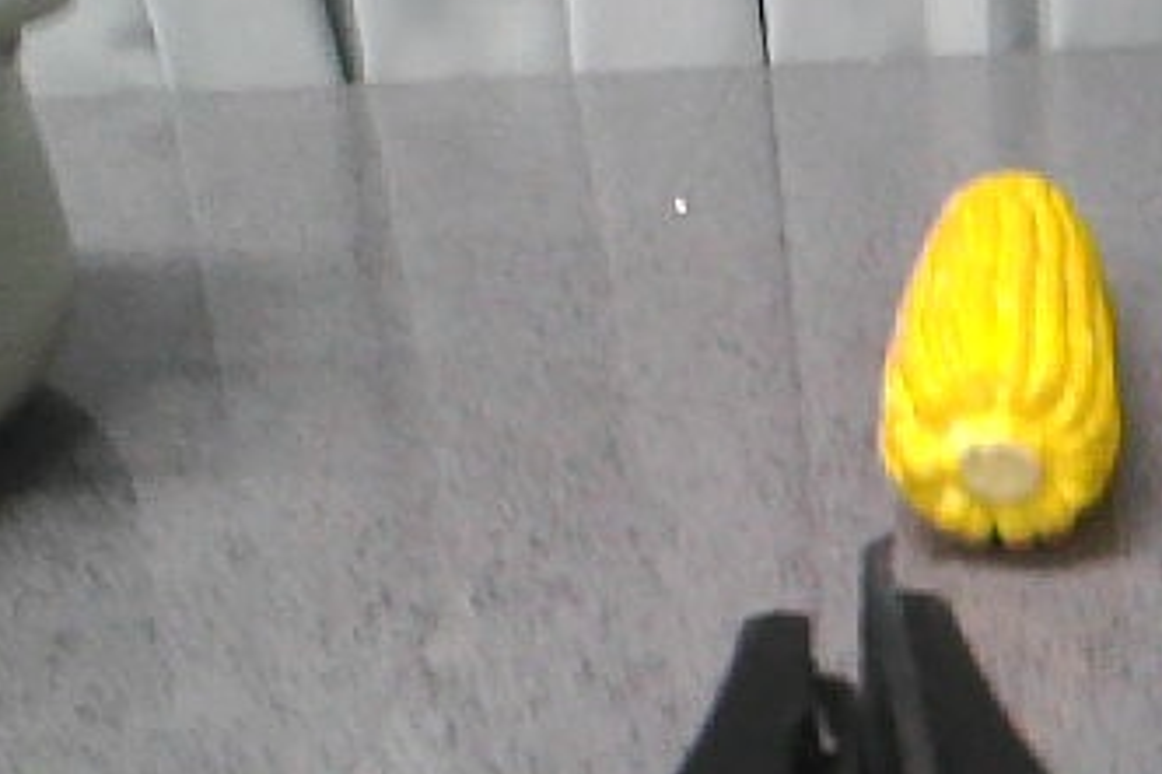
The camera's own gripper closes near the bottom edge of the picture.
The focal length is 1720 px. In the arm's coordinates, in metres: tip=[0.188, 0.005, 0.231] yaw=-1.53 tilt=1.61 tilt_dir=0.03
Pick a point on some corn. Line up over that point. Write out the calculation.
Corn: at (995, 439)
Where the gripper would land: below the image
Error right in the image ≈ 0.023 m
Error up in the image ≈ 0.217 m
Image right, in the arm's axes = (cos(yaw), sin(yaw)) = (cos(-1.53), sin(-1.53)) = (0.041, -0.999)
Image up, in the arm's axes = (-sin(yaw), cos(yaw)) = (0.999, 0.041)
Move = error right · image right + error up · image up = 0.023 · (0.041, -0.999) + 0.217 · (0.999, 0.041) = (0.218, -0.014) m
New position = tip + move = (0.188, 0.005) + (0.218, -0.014) = (0.406, -0.009) m
Distance to move = √(0.218² + (-0.014)²) = 0.218 m
Lined up before moving (within 0.02 m)? 0.218 ≥ 0.02, so no
